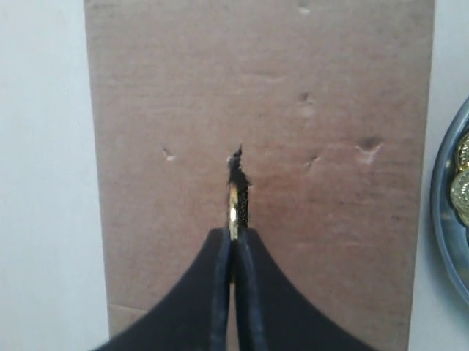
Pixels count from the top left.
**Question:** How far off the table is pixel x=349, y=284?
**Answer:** 105 mm

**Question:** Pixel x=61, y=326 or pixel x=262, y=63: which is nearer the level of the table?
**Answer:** pixel x=61, y=326

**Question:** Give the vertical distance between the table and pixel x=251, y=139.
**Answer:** 105 mm

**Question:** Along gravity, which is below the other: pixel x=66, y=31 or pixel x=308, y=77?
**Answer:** pixel x=66, y=31

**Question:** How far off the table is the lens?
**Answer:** 240 mm

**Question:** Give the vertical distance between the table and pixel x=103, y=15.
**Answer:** 106 mm

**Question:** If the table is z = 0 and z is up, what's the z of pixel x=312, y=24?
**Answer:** 106 mm

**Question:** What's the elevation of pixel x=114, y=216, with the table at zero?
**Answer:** 106 mm

